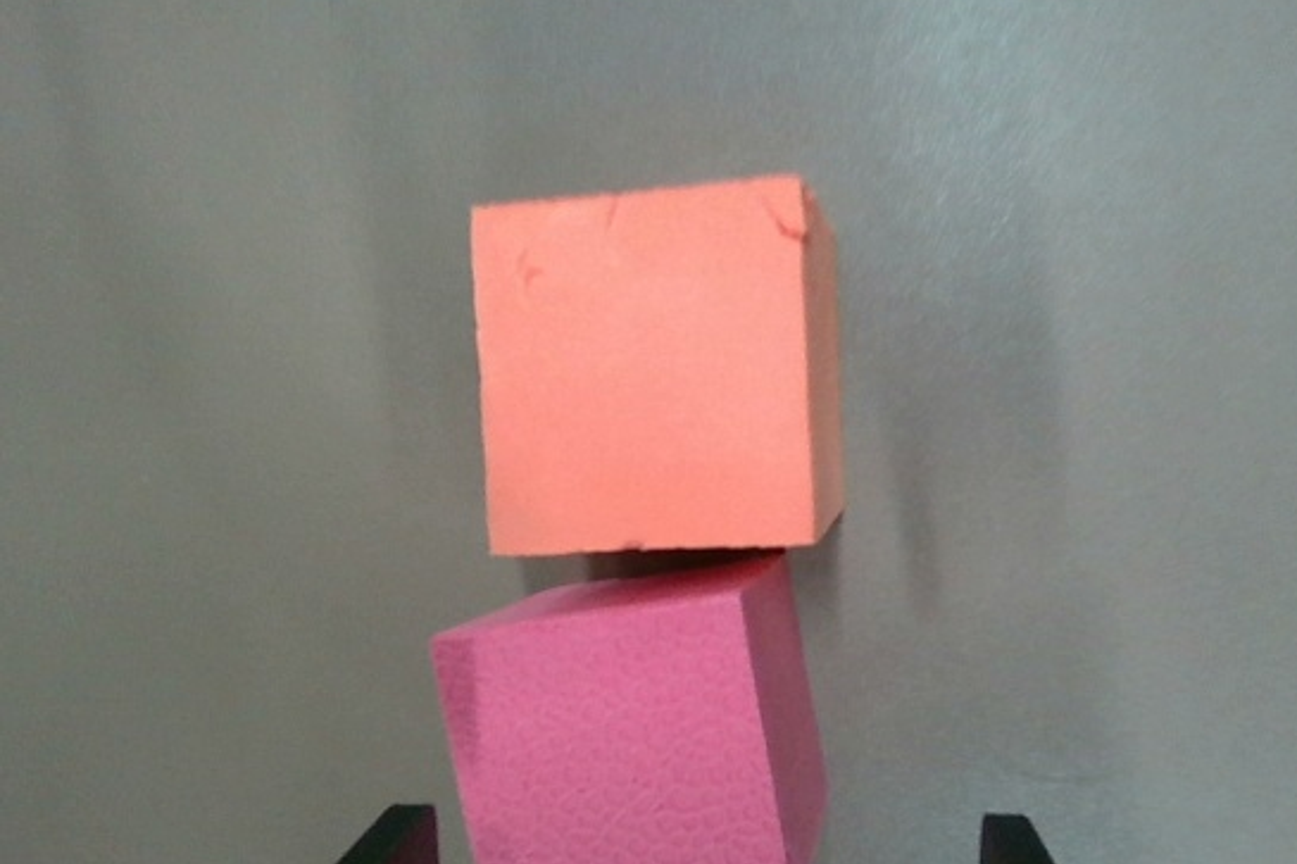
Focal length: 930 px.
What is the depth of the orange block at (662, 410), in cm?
15.7
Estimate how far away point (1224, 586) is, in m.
0.203
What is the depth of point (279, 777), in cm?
24.7
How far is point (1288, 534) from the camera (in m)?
0.200
